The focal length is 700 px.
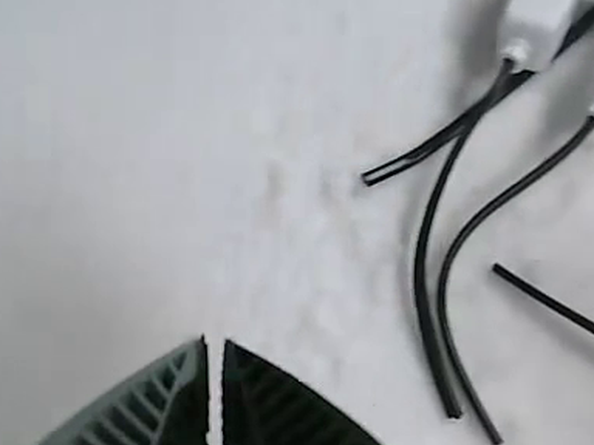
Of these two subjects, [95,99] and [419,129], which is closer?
[419,129]

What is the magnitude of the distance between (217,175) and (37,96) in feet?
0.316

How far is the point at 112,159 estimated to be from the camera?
28.3 centimetres

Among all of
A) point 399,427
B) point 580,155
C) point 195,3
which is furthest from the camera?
point 195,3

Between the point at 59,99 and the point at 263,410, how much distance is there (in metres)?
0.227

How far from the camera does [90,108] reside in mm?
295

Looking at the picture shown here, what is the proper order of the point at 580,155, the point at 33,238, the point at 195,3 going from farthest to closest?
the point at 195,3
the point at 33,238
the point at 580,155

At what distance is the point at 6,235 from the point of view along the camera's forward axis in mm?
279

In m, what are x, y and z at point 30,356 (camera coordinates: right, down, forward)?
(-0.100, 0.050, 0.256)

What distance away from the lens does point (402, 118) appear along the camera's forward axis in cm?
26.7

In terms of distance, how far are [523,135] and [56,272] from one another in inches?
7.16

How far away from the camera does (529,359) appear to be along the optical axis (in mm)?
226

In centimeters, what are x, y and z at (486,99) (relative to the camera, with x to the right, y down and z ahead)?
(6.6, -4.3, 25.0)

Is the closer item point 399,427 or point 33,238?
point 399,427

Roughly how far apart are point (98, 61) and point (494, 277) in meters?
0.189

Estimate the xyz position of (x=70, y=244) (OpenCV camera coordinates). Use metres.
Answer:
(-0.090, 0.009, 0.272)

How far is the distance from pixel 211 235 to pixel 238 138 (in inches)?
1.66

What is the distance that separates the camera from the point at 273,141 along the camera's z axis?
273 mm

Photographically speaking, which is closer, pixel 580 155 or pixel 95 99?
pixel 580 155

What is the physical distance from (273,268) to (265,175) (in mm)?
38

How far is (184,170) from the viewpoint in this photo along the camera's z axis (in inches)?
10.82

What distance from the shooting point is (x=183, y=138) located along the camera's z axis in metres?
0.281

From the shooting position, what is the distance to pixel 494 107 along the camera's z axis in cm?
26.1
